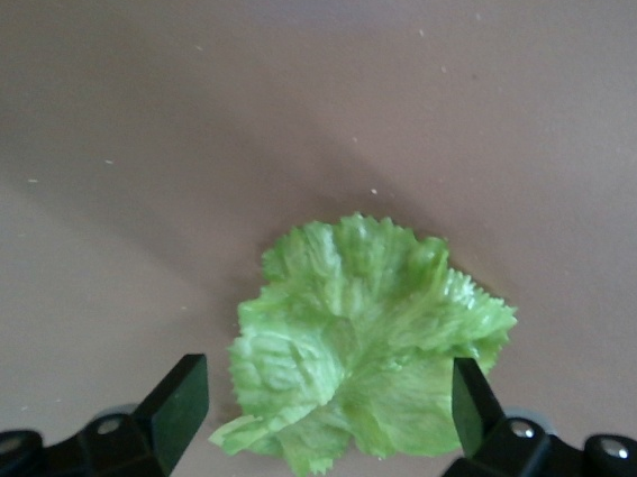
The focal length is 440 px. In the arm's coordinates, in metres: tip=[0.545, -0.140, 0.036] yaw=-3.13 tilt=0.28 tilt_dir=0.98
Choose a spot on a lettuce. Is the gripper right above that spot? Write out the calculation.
Lettuce: pixel (355, 330)
Spot straight below the gripper: (347, 324)
Error right in the image ≈ 0.004 m
Error up in the image ≈ -0.003 m
Image right, in the arm's axes = (cos(yaw), sin(yaw)) = (cos(-3.13), sin(-3.13)) = (-1.000, -0.012)
Image up, in the arm's axes = (-sin(yaw), cos(yaw)) = (0.012, -1.000)
Move = error right * image right + error up * image up = 0.004 * (-1.000, -0.012) + (-0.003) * (0.012, -1.000) = (-0.004, 0.003) m
Target = tip + move = (0.545, -0.140) + (-0.004, 0.003) = (0.541, -0.137) m
Distance to move = sqrt((-0.004)^2 + 0.003^2) = 0.005 m
Lined up (within 0.02 m)? 0.005 < 0.02, so yes
